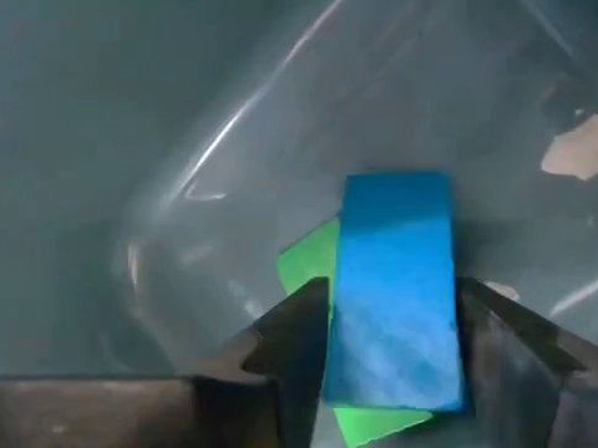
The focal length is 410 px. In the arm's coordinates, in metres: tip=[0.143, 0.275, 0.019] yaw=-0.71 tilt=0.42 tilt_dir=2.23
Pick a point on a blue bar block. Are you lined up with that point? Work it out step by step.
Blue bar block: pixel (393, 286)
Going straight down, the gripper lands at: (396, 297)
Gap right in the image: about 0.003 m
Gap up in the image: about 0.008 m
Image right, in the arm's axes = (cos(yaw), sin(yaw)) = (cos(-0.71), sin(-0.71)) = (0.758, -0.652)
Image up, in the arm's axes = (-sin(yaw), cos(yaw)) = (0.652, 0.758)
Move = gap right * image right + gap up * image up = 0.003 * (0.758, -0.652) + 0.008 * (0.652, 0.758) = (0.007, 0.004) m
Goal = tip + move = (0.143, 0.275) + (0.007, 0.004) = (0.150, 0.279) m
Length of the move = sqrt(0.007^2 + 0.004^2) = 0.008 m
Lined up (within 0.02 m)? 0.008 < 0.02, so yes
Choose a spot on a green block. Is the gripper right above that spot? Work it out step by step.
Green block: pixel (313, 254)
Going straight down, the gripper lands at: (396, 297)
Gap right in the image: about -0.032 m
Gap up in the image: about 0.005 m
Image right, in the arm's axes = (cos(yaw), sin(yaw)) = (cos(-0.71), sin(-0.71)) = (0.758, -0.652)
Image up, in the arm's axes = (-sin(yaw), cos(yaw)) = (0.652, 0.758)
Move = gap right * image right + gap up * image up = -0.032 * (0.758, -0.652) + 0.005 * (0.652, 0.758) = (-0.021, 0.025) m
Goal = tip + move = (0.143, 0.275) + (-0.021, 0.025) = (0.122, 0.300) m
Length of the move = sqrt((-0.021)^2 + 0.025^2) = 0.033 m
Lined up (within 0.02 m)? 0.033 >= 0.02, so no
